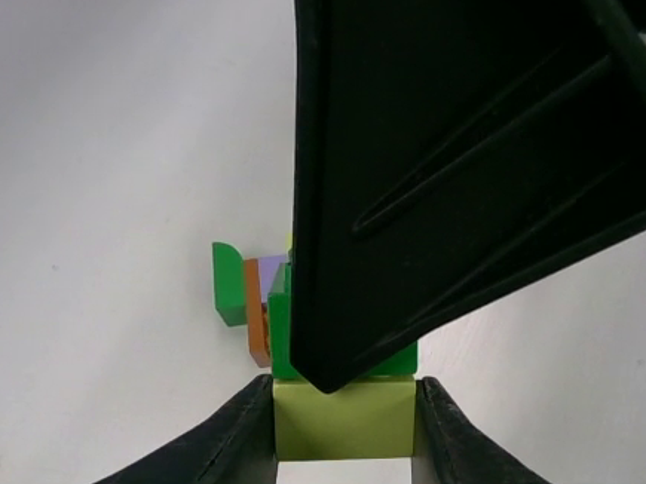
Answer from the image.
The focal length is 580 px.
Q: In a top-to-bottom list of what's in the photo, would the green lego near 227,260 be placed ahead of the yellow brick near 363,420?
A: Yes
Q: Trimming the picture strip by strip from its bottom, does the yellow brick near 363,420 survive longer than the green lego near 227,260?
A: No
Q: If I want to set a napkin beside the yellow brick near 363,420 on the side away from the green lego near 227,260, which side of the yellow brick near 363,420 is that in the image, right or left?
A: Right
